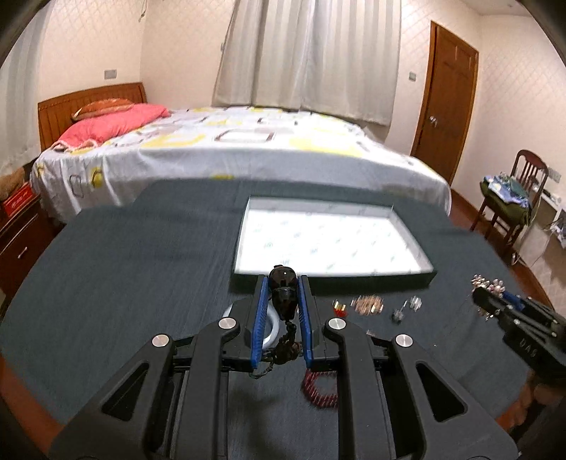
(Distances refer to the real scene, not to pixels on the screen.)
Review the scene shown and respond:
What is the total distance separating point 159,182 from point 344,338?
0.702m

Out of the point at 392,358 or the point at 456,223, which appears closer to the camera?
the point at 392,358

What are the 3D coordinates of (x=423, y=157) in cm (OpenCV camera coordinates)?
(157.2, -80.2, 199.9)

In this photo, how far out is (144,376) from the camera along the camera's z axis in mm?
46

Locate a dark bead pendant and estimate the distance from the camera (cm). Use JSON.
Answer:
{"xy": [283, 295], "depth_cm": 11.4}

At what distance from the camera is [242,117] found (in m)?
1.224

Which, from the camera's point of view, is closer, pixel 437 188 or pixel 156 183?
pixel 156 183

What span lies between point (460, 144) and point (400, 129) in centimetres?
95.5

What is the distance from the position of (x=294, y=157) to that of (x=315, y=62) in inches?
59.67

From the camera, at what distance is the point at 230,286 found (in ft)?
0.954

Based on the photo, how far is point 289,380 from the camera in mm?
192

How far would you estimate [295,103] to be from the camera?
1.693 m

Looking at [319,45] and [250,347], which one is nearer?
[250,347]

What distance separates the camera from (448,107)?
1.617 meters

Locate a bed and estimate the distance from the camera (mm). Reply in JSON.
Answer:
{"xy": [230, 149], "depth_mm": 625}

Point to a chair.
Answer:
[517, 213]

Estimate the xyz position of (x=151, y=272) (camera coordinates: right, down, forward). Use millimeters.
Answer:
(-202, 67, 286)

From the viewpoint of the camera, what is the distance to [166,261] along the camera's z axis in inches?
12.20

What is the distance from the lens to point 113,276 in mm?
265

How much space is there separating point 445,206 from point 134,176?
116.9 cm

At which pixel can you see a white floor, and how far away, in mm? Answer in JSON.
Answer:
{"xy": [328, 241], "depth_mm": 392}
